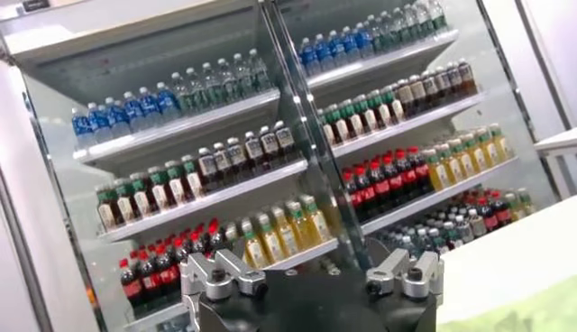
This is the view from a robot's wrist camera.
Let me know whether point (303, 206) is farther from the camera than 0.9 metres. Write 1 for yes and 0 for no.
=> 1
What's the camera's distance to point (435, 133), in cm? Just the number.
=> 175.4
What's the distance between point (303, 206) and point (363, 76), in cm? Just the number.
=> 72.9
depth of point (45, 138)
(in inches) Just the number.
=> 41.3
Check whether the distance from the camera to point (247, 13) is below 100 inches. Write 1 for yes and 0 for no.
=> 1
